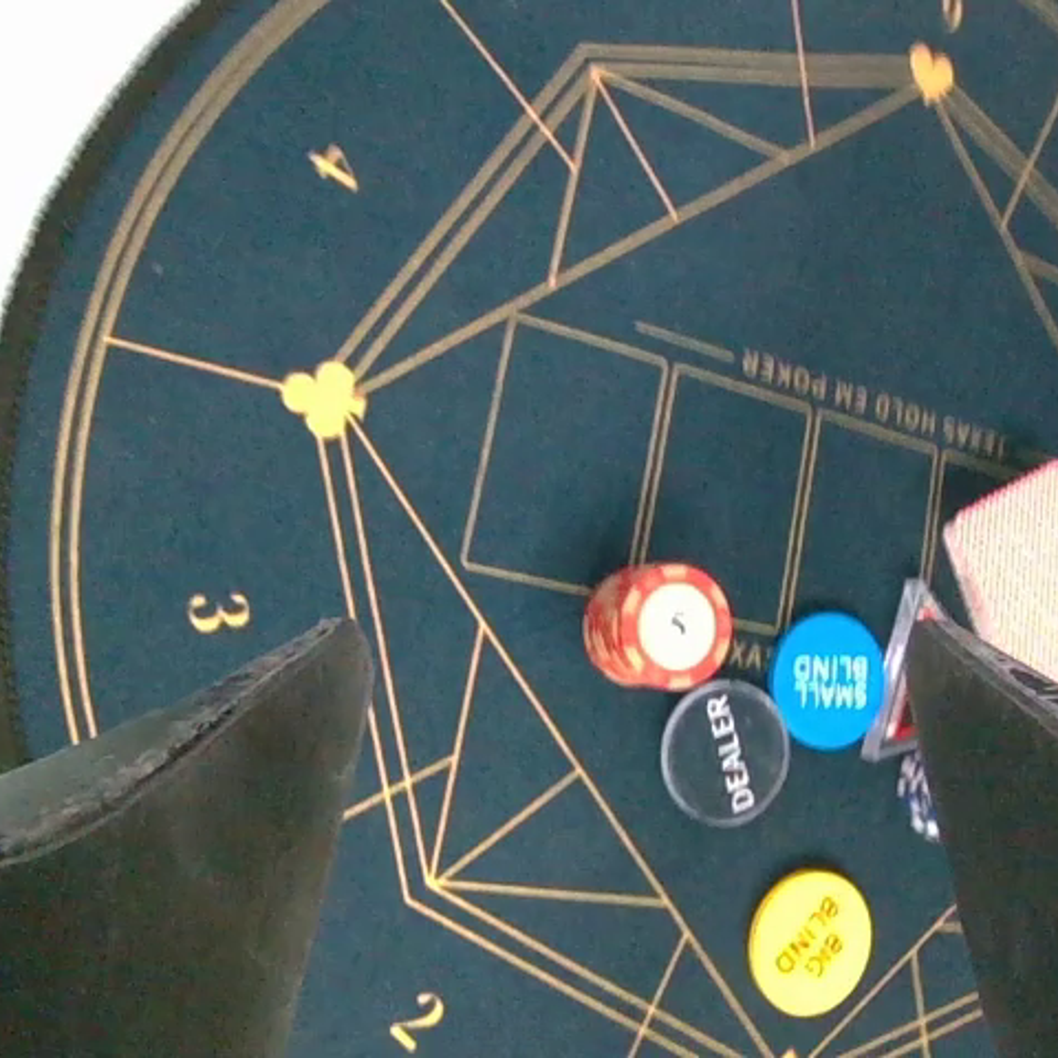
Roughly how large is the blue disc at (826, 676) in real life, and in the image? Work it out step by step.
Actual size ≈ 5.2 cm
Opposite edges: (826, 613), (826, 750)
Apparent size = 750 - 613 = 137 px
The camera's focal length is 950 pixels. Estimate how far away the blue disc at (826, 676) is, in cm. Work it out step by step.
Distance from the camera = focal length · actual size / apparent size = 950 · 5.2 / 137 = 36.1 cm
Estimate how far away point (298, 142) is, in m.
0.304
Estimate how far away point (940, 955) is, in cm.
37.8
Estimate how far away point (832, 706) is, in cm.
36.0
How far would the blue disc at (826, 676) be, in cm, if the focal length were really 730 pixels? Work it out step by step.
Distance from the camera = focal length · actual size / apparent size = 730 · 5.2 / 137 = 27.7 cm
